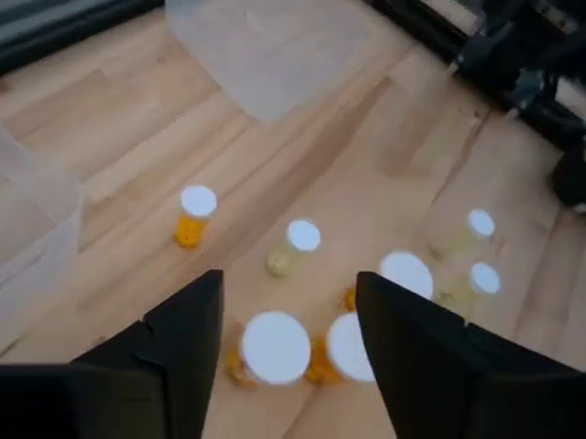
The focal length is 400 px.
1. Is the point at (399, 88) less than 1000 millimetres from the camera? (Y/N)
Y
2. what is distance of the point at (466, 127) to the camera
547 millimetres
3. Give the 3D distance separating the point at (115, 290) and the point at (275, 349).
133 millimetres
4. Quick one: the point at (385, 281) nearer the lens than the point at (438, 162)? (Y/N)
Y
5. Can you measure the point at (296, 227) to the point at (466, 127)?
361 millimetres
